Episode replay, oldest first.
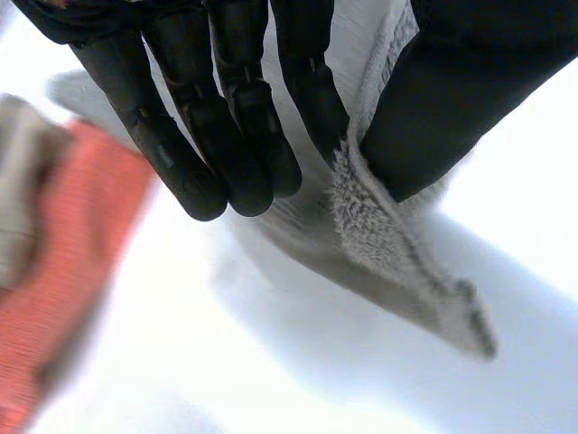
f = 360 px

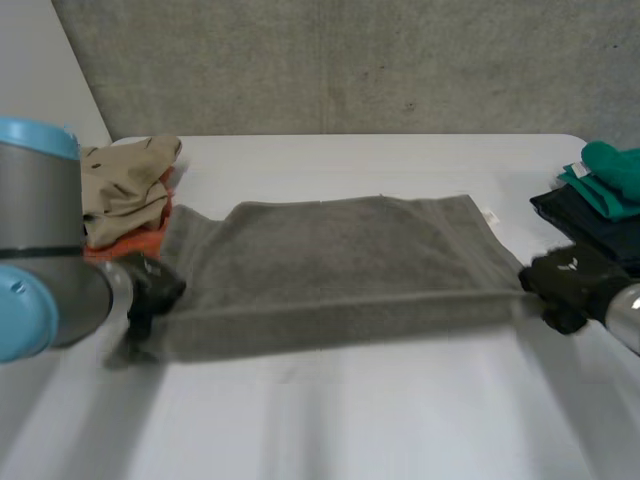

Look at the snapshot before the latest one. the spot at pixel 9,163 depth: 24 cm
